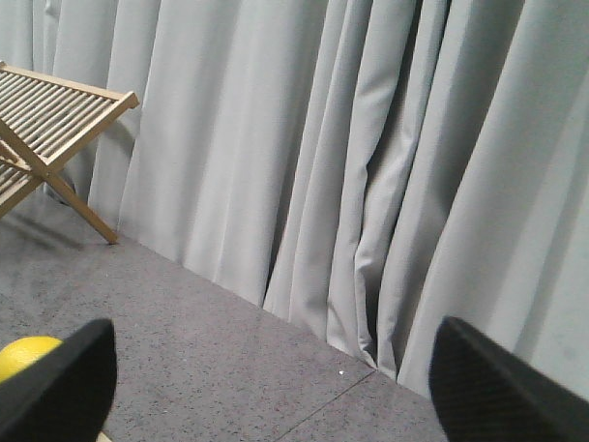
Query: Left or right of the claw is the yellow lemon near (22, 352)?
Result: The yellow lemon near (22, 352)? left.
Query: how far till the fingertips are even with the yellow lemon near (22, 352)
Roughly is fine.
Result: Around 9 inches to go.
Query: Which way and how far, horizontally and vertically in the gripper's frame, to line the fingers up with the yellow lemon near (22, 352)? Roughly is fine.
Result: Go 8 inches to the left and 6 inches down.
